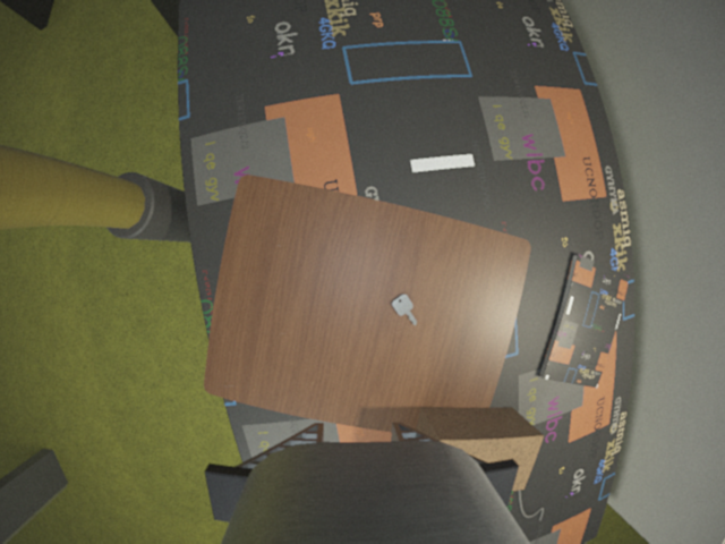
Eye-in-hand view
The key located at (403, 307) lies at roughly four hundred twenty-two millimetres from the camera.
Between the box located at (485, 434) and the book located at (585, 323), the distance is two hundred thirty-one millimetres.
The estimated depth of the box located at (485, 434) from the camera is three hundred sixty-one millimetres.
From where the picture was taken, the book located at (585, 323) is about four hundred thirty-seven millimetres away.
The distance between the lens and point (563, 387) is four hundred fifty-five millimetres.
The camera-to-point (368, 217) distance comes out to four hundred sixteen millimetres.
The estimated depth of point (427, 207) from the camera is four hundred twenty-one millimetres.
